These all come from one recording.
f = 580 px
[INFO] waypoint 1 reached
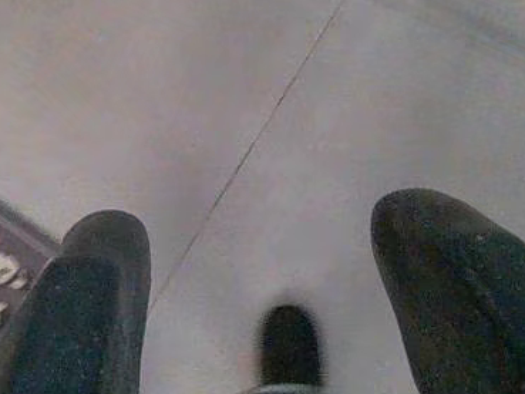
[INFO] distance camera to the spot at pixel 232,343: 25 inches
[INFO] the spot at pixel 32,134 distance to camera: 27 inches
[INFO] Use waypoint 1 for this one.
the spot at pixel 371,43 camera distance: 26 inches
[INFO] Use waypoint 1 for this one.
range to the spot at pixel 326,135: 25 inches
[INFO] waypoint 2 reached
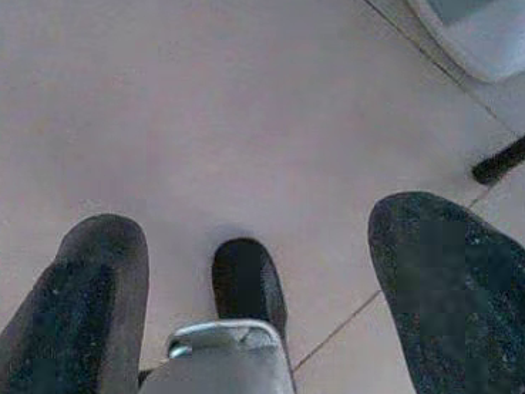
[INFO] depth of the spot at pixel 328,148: 25 inches
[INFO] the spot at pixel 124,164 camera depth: 25 inches
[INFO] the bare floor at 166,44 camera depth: 25 inches
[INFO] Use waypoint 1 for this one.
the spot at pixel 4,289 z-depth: 26 inches
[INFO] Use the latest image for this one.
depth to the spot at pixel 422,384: 3 inches
